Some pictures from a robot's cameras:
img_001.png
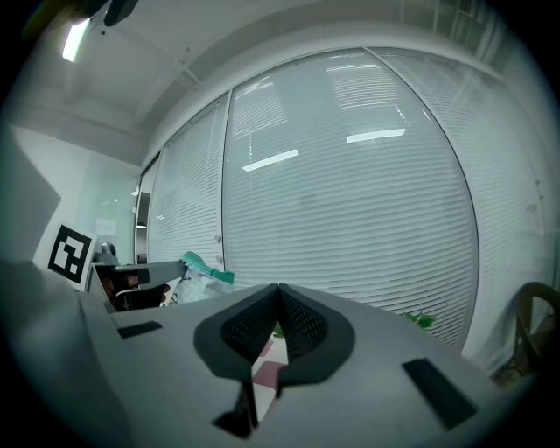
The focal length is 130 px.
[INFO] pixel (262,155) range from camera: 56.2 centimetres
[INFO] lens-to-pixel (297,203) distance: 47.8 centimetres
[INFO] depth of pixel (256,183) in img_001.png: 55.4 centimetres
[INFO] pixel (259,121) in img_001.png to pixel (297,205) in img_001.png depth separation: 12.1 centimetres
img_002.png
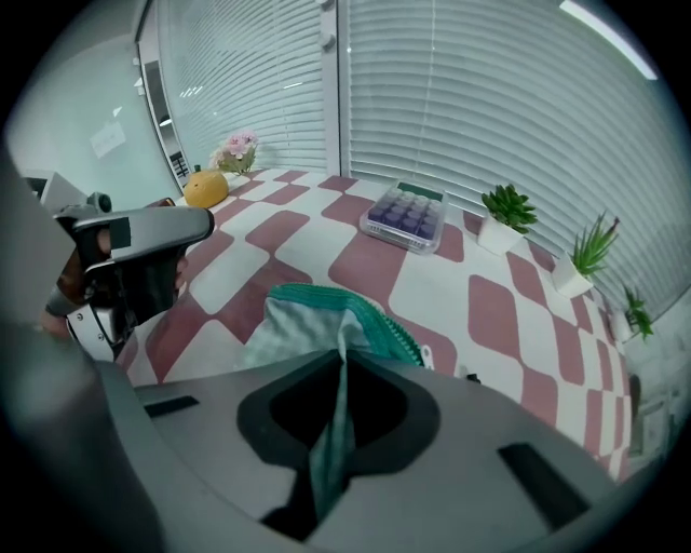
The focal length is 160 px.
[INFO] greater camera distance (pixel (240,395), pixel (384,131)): Pixel (384,131)
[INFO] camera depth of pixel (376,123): 24.7 centimetres
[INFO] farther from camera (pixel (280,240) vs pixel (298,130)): Pixel (298,130)
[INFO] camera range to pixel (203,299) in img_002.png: 13.6 centimetres
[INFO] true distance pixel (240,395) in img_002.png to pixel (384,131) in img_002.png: 39.9 centimetres
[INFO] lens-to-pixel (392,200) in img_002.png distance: 19.6 centimetres
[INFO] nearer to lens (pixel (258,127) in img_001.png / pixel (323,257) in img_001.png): Pixel (323,257) in img_001.png
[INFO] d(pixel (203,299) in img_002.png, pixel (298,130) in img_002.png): 42.1 centimetres
